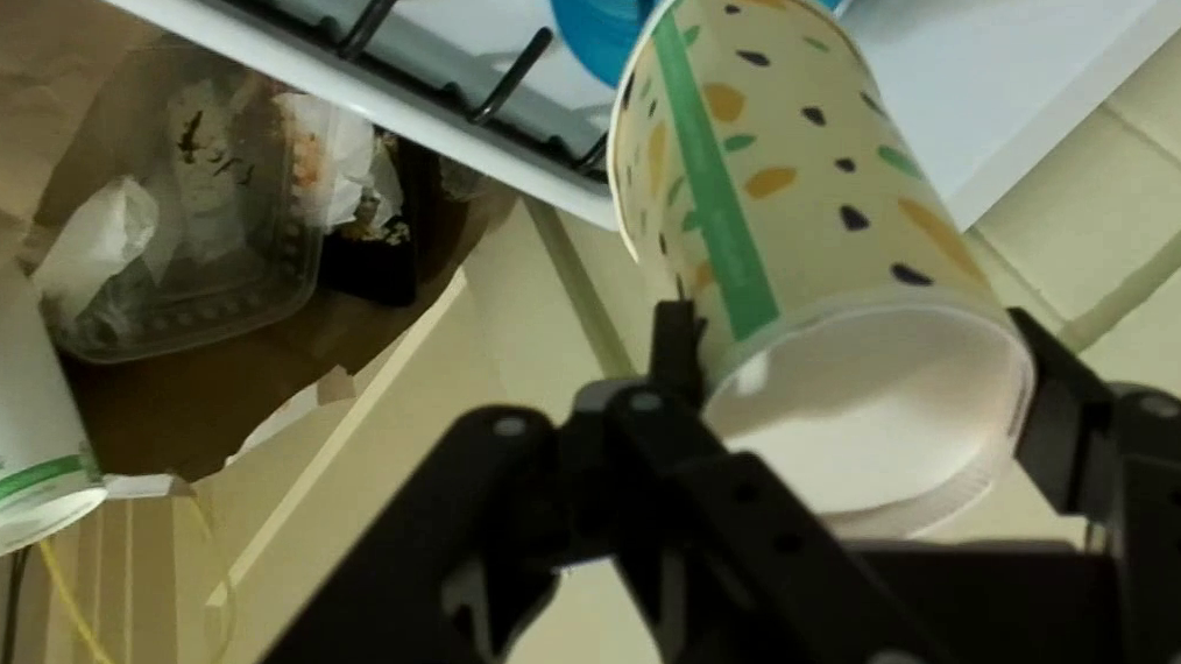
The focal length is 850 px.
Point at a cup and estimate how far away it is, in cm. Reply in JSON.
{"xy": [785, 227], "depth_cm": 15.1}
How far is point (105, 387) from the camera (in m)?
0.51
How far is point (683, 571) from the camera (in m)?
0.10
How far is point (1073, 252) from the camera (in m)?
0.40
